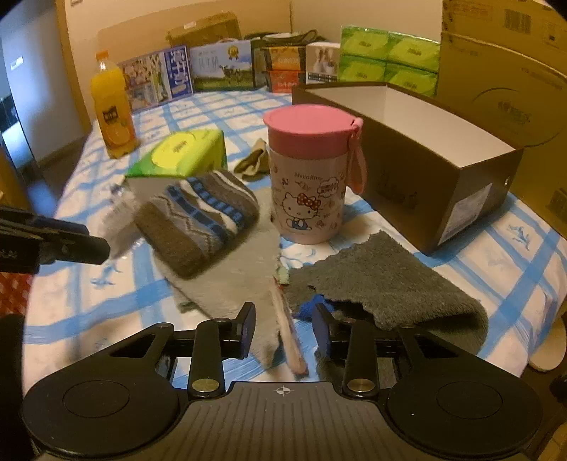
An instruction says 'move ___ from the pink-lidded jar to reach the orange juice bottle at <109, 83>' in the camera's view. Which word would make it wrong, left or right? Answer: Right
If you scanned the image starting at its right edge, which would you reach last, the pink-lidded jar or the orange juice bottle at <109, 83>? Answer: The orange juice bottle
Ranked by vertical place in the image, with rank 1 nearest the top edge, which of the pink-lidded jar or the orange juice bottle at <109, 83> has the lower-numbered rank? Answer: The orange juice bottle
